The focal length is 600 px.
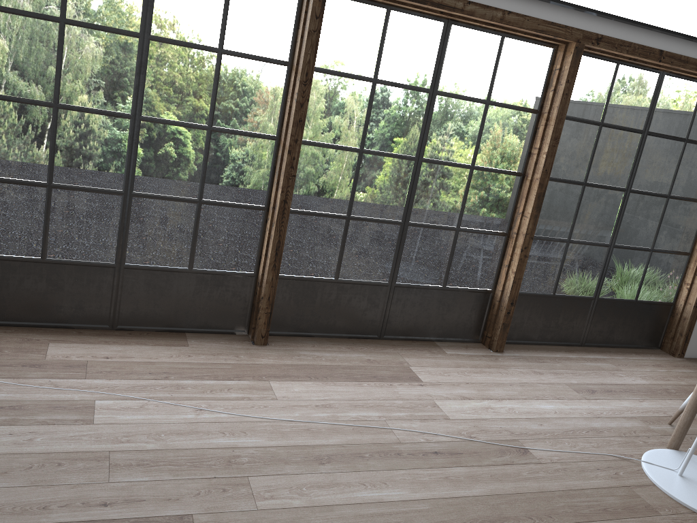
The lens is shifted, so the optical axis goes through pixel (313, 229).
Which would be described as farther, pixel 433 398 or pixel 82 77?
pixel 433 398

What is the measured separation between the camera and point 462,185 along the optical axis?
405 centimetres

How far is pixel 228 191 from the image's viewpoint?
3.58m

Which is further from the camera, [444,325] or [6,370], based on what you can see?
[444,325]

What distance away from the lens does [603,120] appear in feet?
13.9

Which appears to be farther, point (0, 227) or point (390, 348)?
point (390, 348)

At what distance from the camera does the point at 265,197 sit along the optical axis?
12.0 feet

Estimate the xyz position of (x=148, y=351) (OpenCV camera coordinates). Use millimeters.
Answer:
(-934, 694, 3411)

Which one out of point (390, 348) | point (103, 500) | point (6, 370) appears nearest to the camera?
point (103, 500)

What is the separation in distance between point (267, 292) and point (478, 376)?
1463 mm

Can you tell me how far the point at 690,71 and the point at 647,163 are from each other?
2.25 feet

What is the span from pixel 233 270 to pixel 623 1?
10.3 feet

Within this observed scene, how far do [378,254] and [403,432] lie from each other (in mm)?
1290

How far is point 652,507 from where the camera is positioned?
2.78 meters

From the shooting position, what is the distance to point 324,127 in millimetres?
3654

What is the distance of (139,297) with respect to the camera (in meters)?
3.60

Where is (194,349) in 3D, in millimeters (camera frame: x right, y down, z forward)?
(-702, 706, 3545)

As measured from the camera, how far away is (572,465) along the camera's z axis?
302 centimetres

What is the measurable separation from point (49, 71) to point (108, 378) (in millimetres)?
1616

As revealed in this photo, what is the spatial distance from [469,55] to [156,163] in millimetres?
2059

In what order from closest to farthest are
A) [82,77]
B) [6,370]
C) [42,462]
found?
1. [42,462]
2. [6,370]
3. [82,77]

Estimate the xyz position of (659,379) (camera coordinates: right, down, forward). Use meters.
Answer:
(2.52, 1.09, 4.37)

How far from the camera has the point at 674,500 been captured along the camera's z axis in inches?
113
